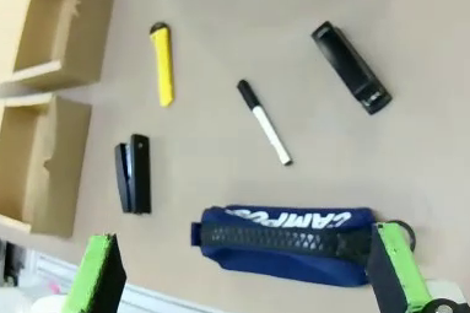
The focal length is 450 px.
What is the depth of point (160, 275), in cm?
61.7
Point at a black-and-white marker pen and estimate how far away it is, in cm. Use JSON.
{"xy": [244, 87], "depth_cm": 59.2}
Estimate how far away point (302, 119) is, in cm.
54.2
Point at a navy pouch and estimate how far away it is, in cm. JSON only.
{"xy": [318, 246], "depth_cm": 40.4}
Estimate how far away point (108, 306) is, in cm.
12.6
